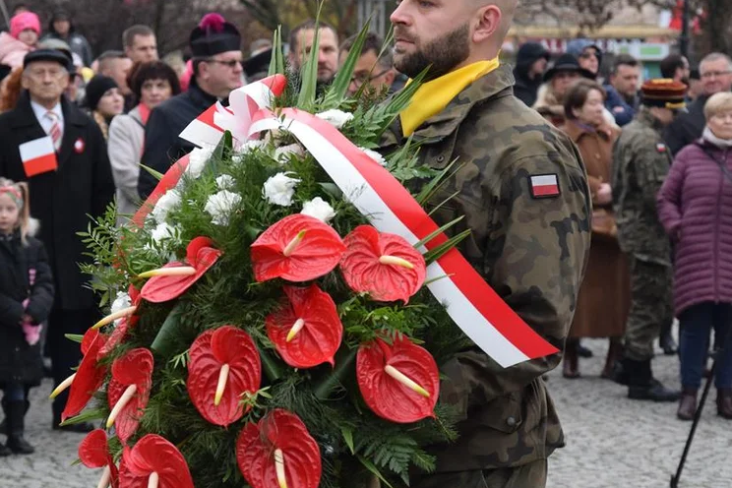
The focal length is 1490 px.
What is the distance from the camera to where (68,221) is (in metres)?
8.50

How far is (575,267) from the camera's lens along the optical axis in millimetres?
3285

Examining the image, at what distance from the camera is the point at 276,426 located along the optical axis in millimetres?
2942

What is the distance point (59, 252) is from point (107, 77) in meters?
3.29

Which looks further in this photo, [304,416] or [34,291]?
[34,291]

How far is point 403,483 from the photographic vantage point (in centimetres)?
335

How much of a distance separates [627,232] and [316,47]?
6.87 meters

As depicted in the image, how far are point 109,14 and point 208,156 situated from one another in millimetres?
32935

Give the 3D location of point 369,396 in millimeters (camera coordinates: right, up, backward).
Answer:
(7, -301, -2957)

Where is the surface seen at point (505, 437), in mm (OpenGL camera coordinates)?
(312, -434, -3358)

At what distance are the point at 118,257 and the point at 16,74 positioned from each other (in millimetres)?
7158

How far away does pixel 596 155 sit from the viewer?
10.7 meters

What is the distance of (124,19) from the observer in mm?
35727

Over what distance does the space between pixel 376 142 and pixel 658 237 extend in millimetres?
6915

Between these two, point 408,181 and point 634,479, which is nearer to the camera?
point 408,181

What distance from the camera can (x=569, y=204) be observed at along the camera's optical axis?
332 cm

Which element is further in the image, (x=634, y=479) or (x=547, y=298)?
(x=634, y=479)

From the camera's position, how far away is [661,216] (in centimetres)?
941

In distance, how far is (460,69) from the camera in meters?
3.45

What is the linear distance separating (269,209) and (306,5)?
100 ft

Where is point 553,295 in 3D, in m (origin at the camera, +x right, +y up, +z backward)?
(0.40, -0.11, -3.22)
